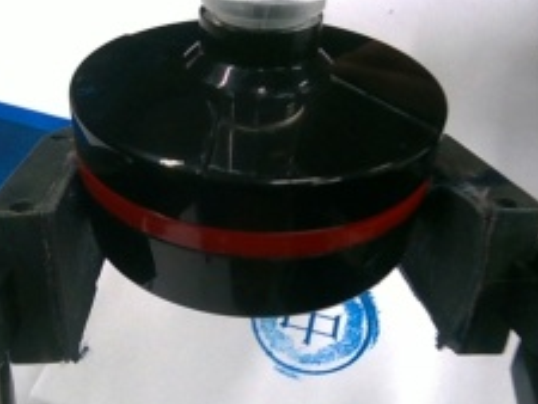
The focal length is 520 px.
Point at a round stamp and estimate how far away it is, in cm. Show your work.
Location: (314, 343)
Endpoints: (265, 352), (377, 326)
Size in the image = sqrt((377 - 265)**2 + (352 - 326)**2) = 115 px
Actual size ~ 3.8 cm
Depth = focal length * actual size / size in the image = 520 * 3.8 / 115 = 17.2 cm
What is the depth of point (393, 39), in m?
0.28
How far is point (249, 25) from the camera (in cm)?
6.9
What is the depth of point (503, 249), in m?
0.06
